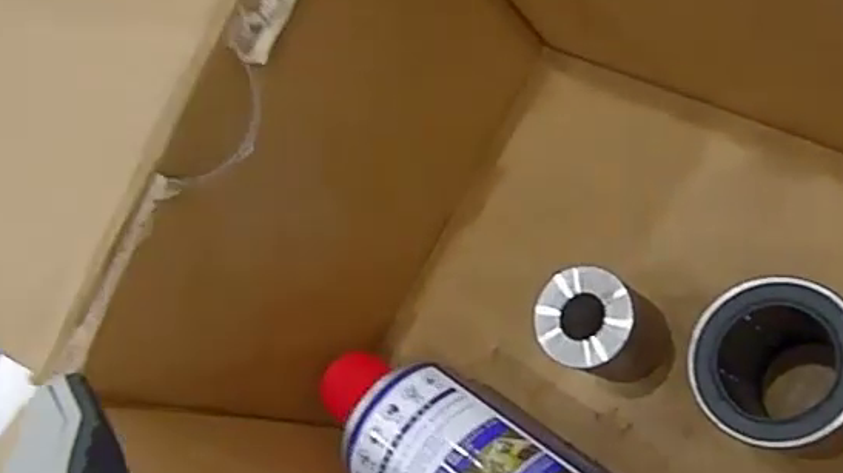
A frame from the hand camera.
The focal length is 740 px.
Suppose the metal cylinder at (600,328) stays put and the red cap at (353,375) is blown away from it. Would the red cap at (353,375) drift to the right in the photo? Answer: no
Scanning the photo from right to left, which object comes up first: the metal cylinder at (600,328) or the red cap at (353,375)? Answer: the metal cylinder
